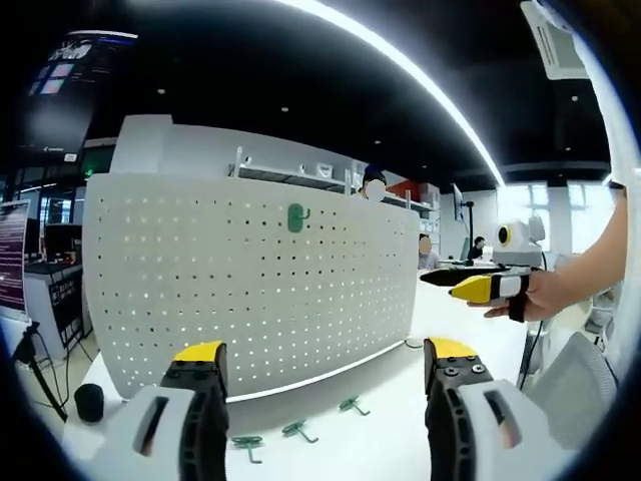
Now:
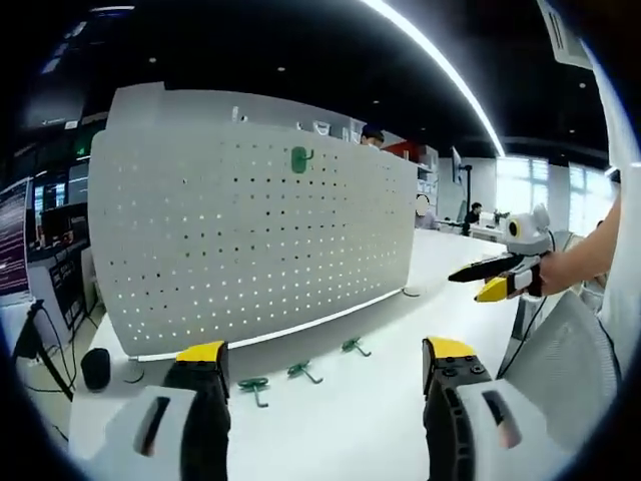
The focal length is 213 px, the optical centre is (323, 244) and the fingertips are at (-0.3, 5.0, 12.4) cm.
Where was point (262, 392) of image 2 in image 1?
[256, 448]
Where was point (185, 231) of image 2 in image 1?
[177, 274]
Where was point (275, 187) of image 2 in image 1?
[272, 248]
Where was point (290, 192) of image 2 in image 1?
[287, 253]
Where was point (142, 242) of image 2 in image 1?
[135, 279]
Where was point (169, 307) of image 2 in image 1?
[162, 346]
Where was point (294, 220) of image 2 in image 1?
[291, 281]
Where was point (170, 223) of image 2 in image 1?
[162, 265]
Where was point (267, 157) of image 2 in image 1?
[264, 216]
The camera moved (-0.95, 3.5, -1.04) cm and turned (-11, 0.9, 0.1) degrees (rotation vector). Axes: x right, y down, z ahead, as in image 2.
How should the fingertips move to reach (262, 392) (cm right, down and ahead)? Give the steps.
Same point in image 1: (256, 448)
Lens distortion: too large to triangulate
Estimated depth ~ 23.6 cm
Right of the camera ~ -8.6 cm
Down from the camera ~ 20.6 cm
Offset = (right, down, depth) - fingertips = (-8.6, 20.6, 23.6) - (-0.3, 5.0, 12.4) = (-8.3, 15.6, 11.2) cm
If I closed now, would that point be between the fingertips? no
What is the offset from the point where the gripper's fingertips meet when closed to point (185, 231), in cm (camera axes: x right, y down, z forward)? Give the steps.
Same point in image 1: (177, 274)
Lens distortion: too large to triangulate
Estimated depth ~ 25.2 cm
Right of the camera ~ -19.3 cm
Down from the camera ~ -1.8 cm
Offset = (right, down, depth) - fingertips = (-19.3, -1.8, 25.2) - (-0.3, 5.0, 12.4) = (-19.0, -6.8, 12.8) cm
If I closed now, would that point be between the fingertips? no
